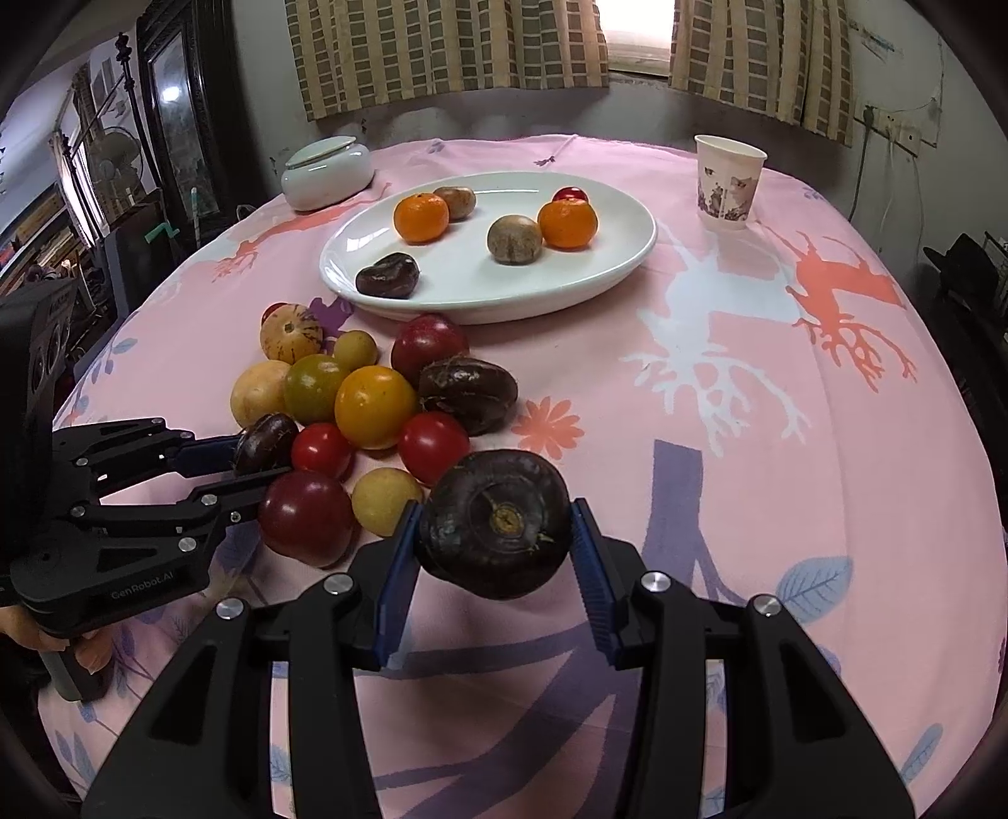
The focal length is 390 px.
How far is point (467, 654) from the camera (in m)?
0.119
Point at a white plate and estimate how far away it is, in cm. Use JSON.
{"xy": [463, 285], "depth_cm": 25.3}
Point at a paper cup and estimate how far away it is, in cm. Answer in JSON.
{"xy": [729, 166], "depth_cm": 24.4}
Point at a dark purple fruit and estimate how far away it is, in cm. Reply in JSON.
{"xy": [495, 524], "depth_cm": 10.3}
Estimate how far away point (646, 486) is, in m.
0.153
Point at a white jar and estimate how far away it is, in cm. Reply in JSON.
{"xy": [334, 169], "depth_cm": 40.7}
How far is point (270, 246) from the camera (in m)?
0.376
